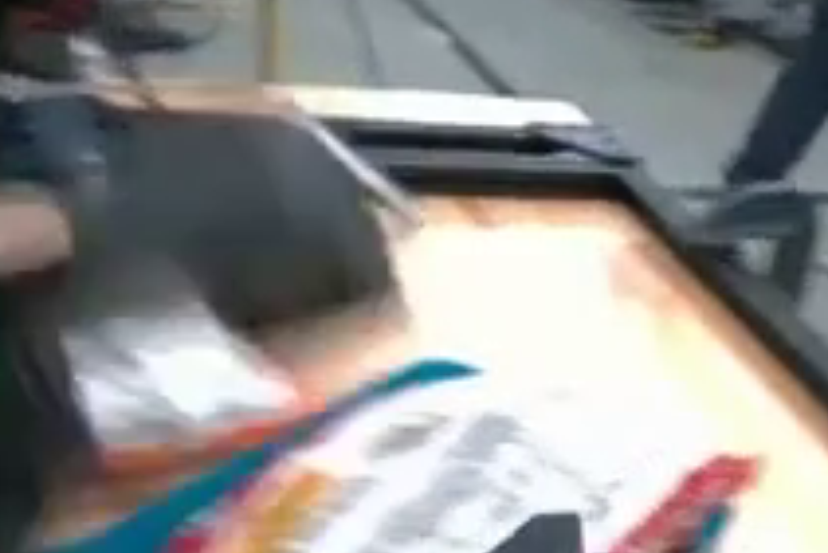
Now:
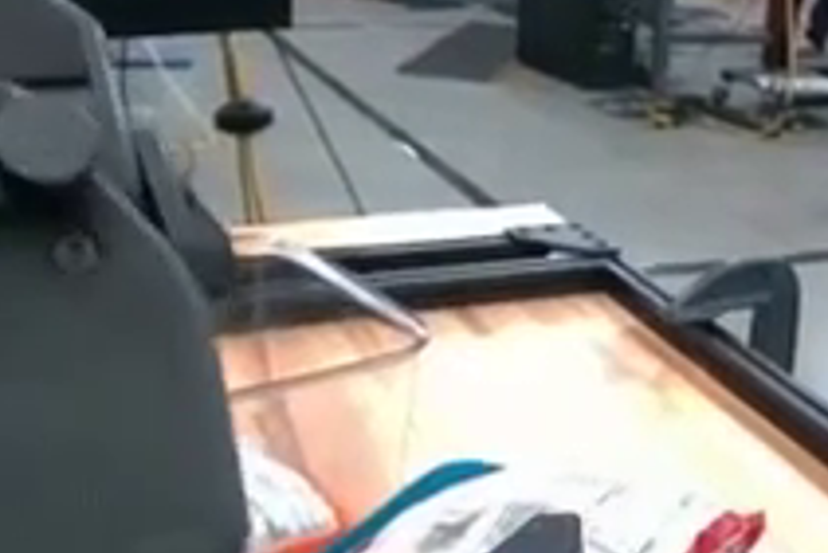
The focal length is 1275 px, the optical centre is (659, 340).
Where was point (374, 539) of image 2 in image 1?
[327, 432]
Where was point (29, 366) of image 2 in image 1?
moved
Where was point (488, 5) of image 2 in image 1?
out of view
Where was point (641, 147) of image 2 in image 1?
[677, 64]
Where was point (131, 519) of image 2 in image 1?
moved
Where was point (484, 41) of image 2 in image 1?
out of view
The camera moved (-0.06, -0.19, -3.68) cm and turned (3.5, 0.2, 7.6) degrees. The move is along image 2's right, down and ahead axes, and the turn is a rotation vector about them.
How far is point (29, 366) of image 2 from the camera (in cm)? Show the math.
Same point in image 1: it moved, so can't triangulate
Estimated depth ≈ 15.3 cm
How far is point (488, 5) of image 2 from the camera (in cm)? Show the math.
Same point in image 1: out of view, so can't triangulate
Estimated depth ≈ 554.4 cm
